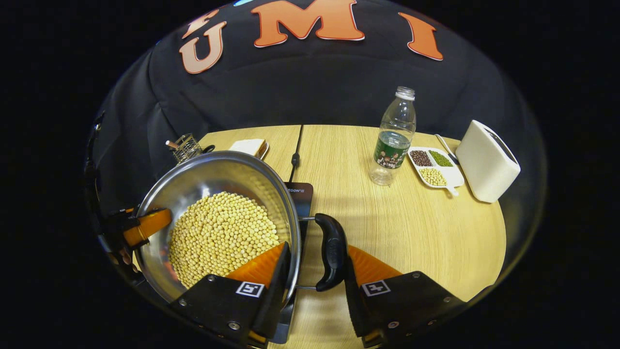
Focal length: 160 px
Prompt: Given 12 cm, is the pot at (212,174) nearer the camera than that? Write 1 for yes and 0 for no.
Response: 0

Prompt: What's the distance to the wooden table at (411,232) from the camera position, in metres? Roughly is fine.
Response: Estimated at 0.23 m.

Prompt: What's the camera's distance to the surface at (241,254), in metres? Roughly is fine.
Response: Roughly 0.17 m from the viewpoint.

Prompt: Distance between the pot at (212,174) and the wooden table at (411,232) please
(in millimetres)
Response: About 367 mm apart.

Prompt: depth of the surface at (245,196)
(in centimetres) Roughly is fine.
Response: Roughly 22 cm from the viewpoint.

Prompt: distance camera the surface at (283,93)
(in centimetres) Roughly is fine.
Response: Roughly 48 cm.

